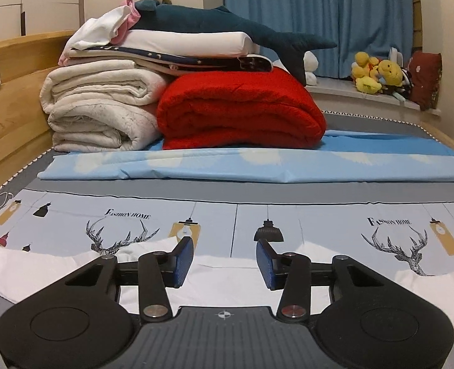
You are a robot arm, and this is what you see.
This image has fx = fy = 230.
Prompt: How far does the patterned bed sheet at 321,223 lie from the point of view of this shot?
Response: Estimated at 46.7 cm.

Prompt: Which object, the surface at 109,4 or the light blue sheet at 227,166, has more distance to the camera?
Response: The surface at 109,4, it's more distant.

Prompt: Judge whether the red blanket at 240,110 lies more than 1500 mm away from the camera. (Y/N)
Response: N

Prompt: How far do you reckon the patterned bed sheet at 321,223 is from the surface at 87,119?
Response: I get 88.2 cm.

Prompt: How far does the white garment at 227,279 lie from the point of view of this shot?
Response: I'd estimate 36.3 cm.

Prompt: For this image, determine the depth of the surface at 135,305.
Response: Its depth is about 30.8 cm.

